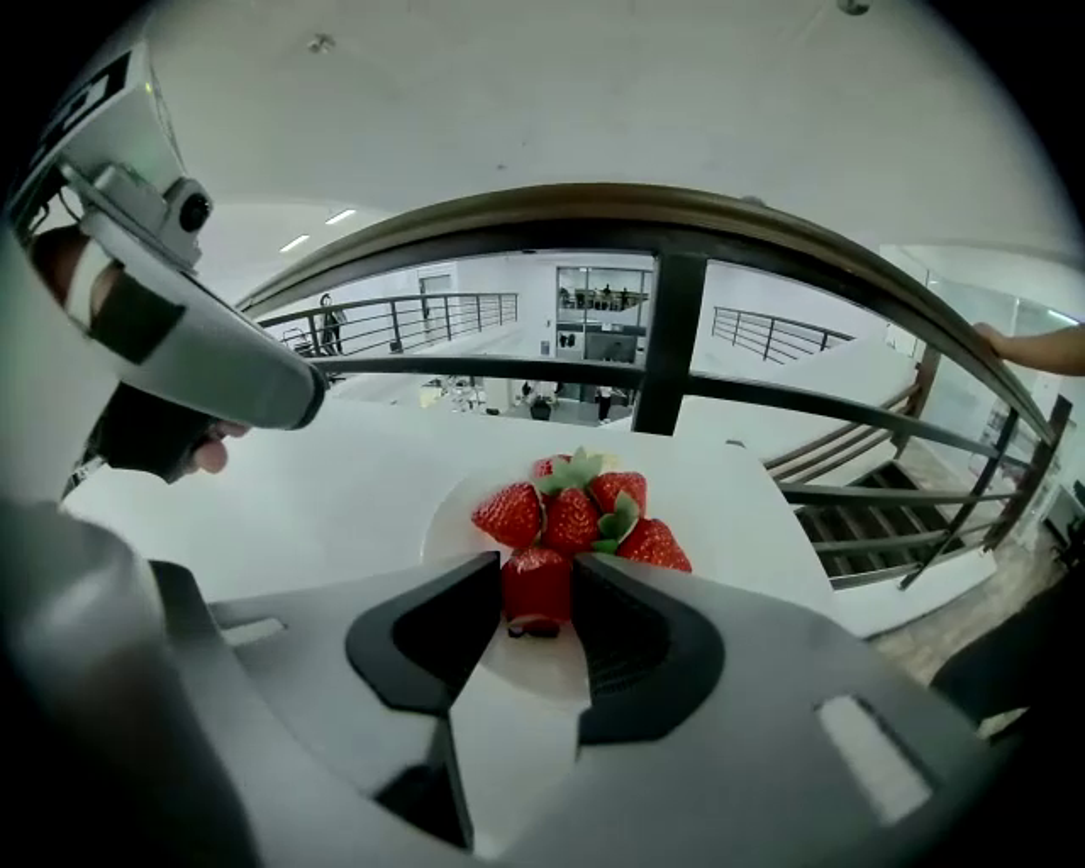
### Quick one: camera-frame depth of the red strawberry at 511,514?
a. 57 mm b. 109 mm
b

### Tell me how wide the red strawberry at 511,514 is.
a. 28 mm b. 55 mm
a

